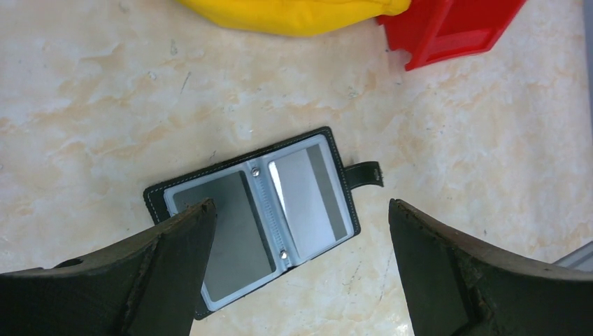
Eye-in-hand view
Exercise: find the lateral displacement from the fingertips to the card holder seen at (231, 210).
left by 52 mm
